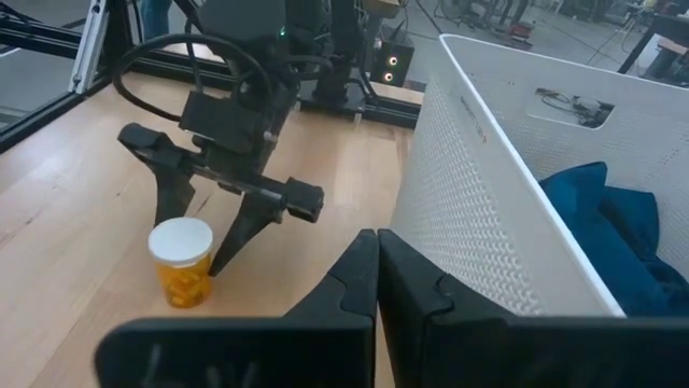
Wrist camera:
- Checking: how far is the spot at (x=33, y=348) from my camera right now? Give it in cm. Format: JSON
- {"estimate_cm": 24.6}
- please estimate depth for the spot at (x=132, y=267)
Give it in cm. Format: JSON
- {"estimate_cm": 31.1}
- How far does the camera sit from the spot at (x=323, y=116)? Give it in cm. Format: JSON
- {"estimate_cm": 60.3}
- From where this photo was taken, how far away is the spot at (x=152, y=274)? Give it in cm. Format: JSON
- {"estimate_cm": 31.1}
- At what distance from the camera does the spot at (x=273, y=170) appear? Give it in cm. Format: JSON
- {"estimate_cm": 46.3}
